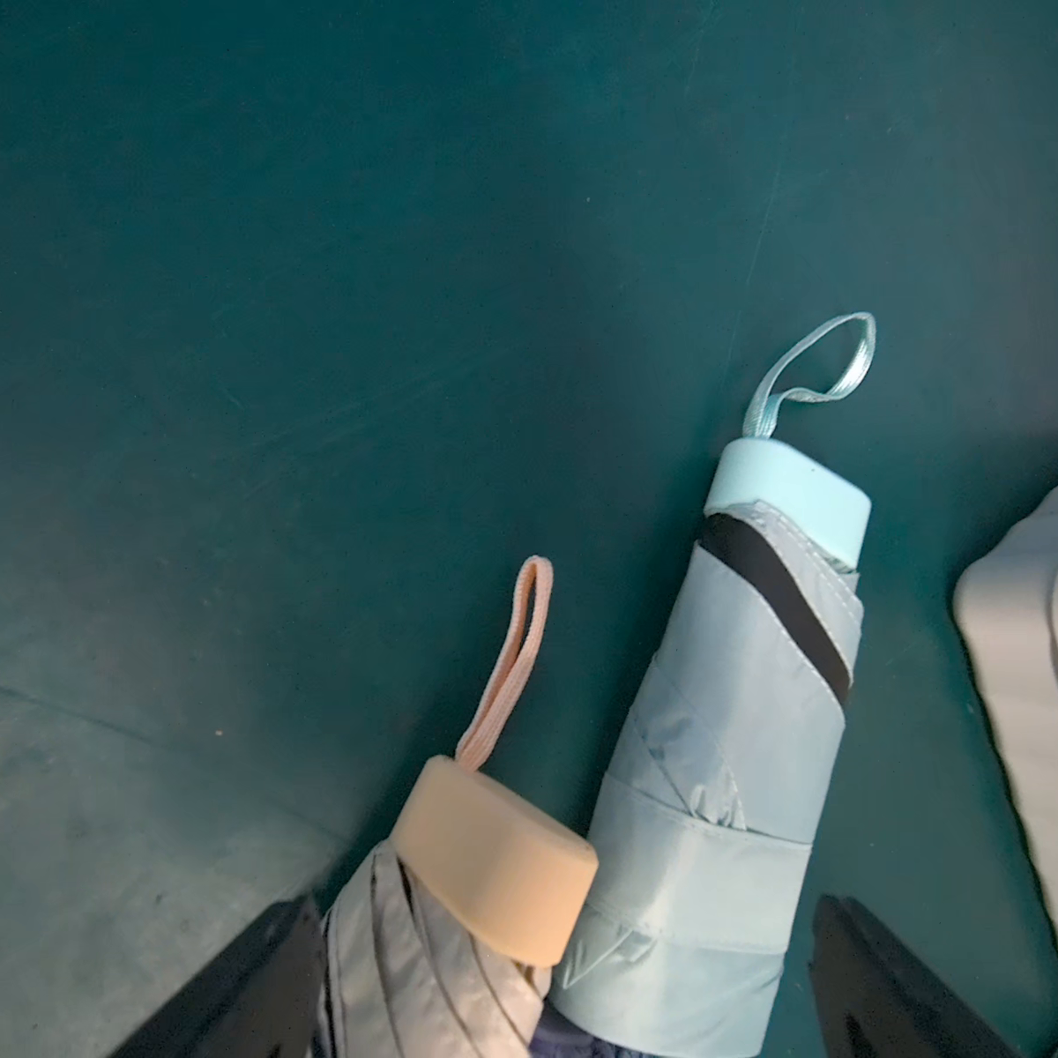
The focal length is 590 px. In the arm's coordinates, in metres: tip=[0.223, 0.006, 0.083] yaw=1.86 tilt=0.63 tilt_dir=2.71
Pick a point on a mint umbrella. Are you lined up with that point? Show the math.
Mint umbrella: at (726, 734)
Going straight down, the gripper lands at: (500, 813)
Gap right in the picture ≈ 0.061 m
Gap up in the picture ≈ 0.008 m
Picture right, in the arm's axes = (cos(yaw), sin(yaw)) = (cos(1.86), sin(1.86)) = (-0.285, 0.958)
Picture up, in the arm's axes = (-sin(yaw), cos(yaw)) = (-0.958, -0.285)
Move = gap right * picture right + gap up * picture up = 0.061 * (-0.285, 0.958) + 0.008 * (-0.958, -0.285) = (-0.025, 0.056) m
Target = tip + move = (0.223, 0.006) + (-0.025, 0.056) = (0.198, 0.062) m
Distance to move = sqrt((-0.025)^2 + 0.056^2) = 0.061 m
Lined up (within 0.02 m)? 0.061 >= 0.02, so no
